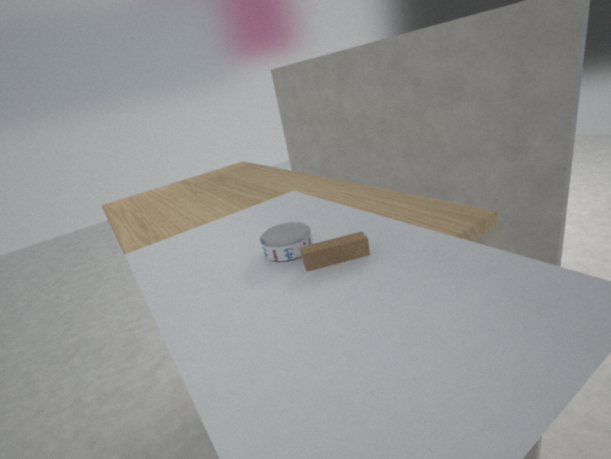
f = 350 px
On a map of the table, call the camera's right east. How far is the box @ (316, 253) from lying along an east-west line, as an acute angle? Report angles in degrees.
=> Around 11 deg
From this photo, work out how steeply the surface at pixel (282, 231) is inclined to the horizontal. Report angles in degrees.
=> Around 0 deg
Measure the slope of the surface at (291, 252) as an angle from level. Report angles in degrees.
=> Around 90 deg
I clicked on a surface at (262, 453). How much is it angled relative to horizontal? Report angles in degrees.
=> Around 0 deg
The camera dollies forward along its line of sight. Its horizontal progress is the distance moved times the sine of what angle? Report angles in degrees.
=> Around 67 deg
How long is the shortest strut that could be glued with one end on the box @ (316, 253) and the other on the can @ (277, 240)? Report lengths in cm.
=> Around 1.7 cm
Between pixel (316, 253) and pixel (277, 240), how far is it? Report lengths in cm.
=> Around 7.5 cm
